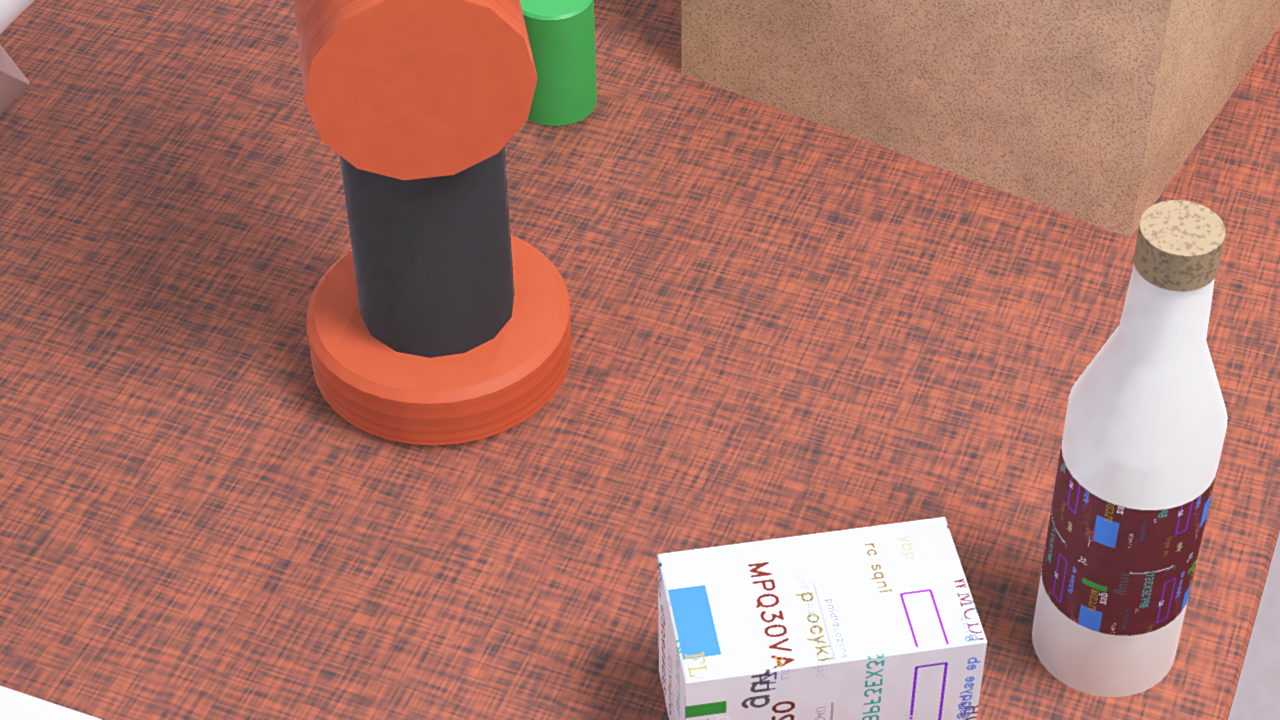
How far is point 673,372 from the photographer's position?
1.135m

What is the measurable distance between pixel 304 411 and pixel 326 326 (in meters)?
0.042

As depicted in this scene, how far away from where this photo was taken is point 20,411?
1.122m

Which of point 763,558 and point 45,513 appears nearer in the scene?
point 763,558

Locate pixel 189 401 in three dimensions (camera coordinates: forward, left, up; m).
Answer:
(1.125, 0.210, -0.019)

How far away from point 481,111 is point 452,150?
0.023 meters

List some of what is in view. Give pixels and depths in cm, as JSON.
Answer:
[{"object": "cylinder", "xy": [562, 59], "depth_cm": 123.5}, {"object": "box", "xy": [821, 628], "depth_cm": 92.6}]

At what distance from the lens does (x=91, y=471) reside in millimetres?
1094

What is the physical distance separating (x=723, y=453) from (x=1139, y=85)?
0.265 meters

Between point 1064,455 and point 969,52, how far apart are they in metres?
0.311

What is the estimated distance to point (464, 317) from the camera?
3.547ft

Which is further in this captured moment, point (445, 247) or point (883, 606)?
point (445, 247)

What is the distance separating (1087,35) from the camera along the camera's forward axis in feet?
3.724

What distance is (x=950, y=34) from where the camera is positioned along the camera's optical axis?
1180 millimetres

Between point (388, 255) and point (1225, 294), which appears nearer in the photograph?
point (388, 255)

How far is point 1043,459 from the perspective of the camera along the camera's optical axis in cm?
109.1

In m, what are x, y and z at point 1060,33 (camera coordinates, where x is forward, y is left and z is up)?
(1.143, -0.199, 0.155)

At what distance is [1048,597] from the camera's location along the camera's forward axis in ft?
3.224
